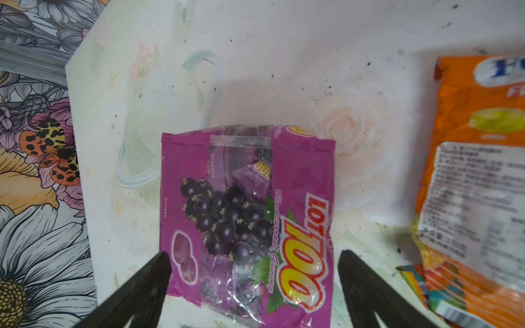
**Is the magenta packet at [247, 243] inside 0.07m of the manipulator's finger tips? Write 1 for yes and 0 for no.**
1

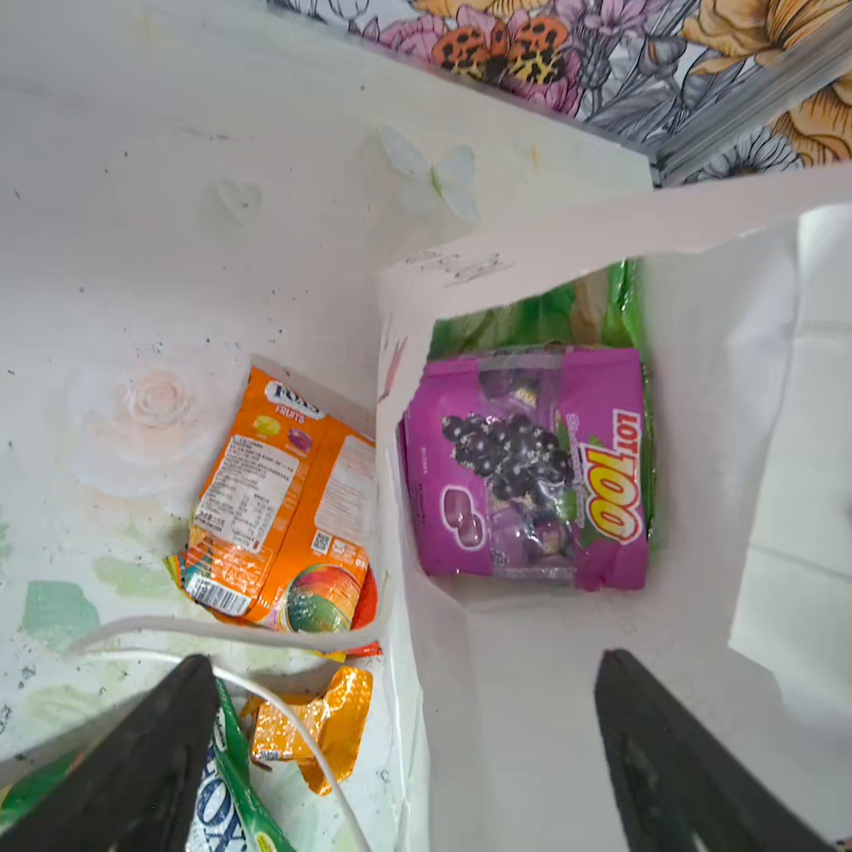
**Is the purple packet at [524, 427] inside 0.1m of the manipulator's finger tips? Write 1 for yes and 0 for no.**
0

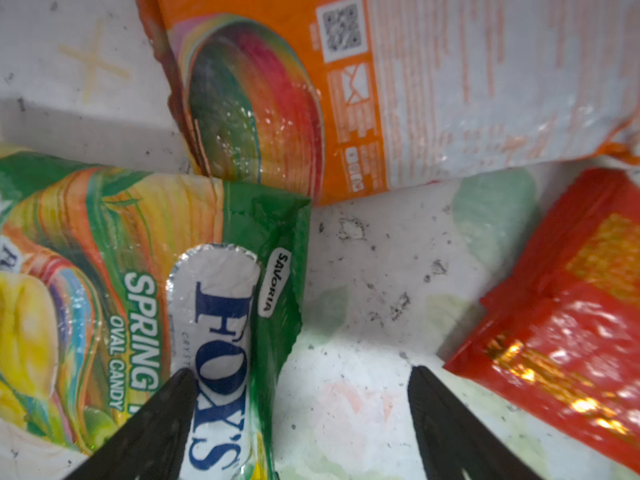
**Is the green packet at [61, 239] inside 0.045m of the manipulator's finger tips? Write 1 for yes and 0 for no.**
0

